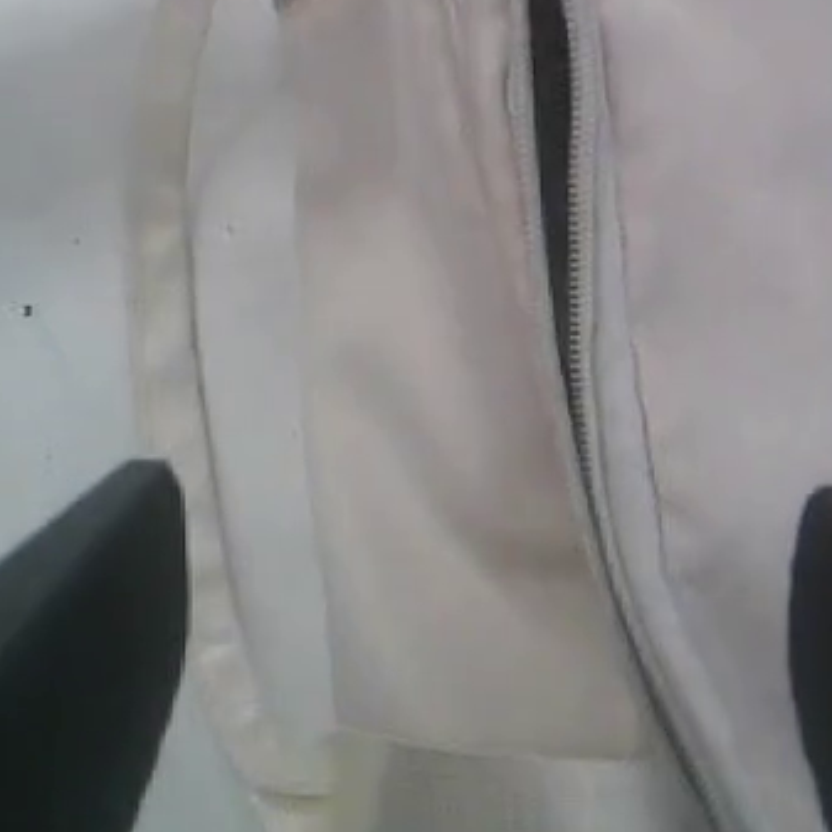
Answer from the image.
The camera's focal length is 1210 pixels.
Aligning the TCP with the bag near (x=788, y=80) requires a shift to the right.
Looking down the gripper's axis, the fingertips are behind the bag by 167 millimetres.
